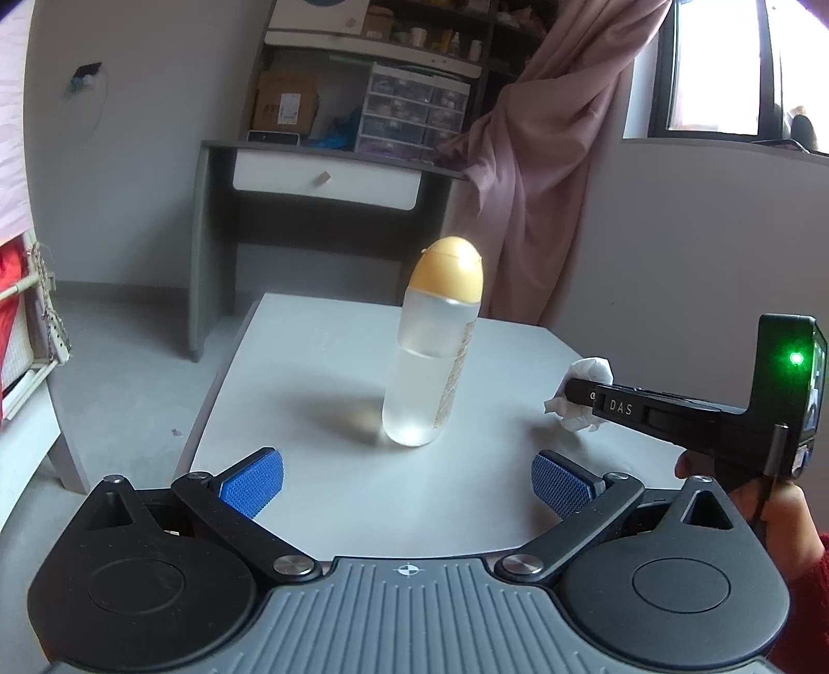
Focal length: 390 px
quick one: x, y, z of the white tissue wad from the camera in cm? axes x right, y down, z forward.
[14.0, 0.8, 28.1]
